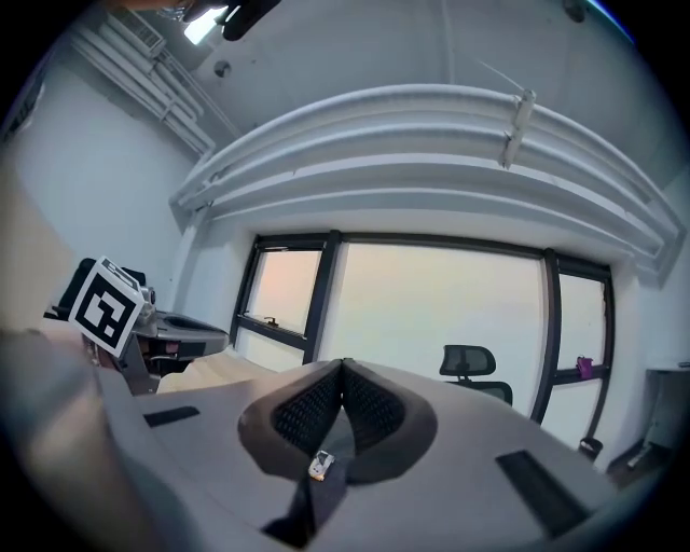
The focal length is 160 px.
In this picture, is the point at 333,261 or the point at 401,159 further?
the point at 333,261

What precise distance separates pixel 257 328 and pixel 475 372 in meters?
1.61

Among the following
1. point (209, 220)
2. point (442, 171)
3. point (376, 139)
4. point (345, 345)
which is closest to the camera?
point (376, 139)

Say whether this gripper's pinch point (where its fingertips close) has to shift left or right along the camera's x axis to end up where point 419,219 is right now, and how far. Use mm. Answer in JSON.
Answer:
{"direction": "right", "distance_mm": 457}

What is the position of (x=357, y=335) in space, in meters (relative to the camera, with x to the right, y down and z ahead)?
(0.093, 0.382, 1.067)

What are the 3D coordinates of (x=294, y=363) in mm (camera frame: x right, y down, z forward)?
(-371, 642, 1133)

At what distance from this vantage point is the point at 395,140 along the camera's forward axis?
2.039 ft

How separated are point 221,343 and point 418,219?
3.371 feet

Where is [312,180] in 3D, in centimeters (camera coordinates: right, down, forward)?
(-21.7, -68.1, 101.1)

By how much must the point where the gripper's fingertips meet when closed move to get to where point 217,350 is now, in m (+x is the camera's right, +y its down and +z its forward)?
(-0.163, 0.043, 0.071)

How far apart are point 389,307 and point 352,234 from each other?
0.61 metres

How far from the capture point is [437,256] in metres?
1.02

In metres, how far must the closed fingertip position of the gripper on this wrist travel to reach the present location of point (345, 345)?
1.05

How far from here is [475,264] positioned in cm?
91.3

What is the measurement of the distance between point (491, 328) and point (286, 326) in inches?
58.47

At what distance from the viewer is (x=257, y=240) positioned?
1.55 meters

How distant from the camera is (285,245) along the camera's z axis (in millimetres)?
1407

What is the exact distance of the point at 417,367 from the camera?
88.8 centimetres

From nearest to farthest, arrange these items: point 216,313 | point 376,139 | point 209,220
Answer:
point 376,139
point 216,313
point 209,220

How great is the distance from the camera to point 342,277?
3.973 ft

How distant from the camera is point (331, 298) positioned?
3.919 feet

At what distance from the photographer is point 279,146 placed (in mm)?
792

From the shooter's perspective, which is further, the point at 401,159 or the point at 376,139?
the point at 401,159

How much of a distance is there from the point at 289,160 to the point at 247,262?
1.08 meters

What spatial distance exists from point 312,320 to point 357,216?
2.506 ft

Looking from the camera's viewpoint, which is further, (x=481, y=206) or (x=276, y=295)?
(x=276, y=295)

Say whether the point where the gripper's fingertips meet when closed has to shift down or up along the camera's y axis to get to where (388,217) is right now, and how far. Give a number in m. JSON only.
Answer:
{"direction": "up", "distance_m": 0.428}
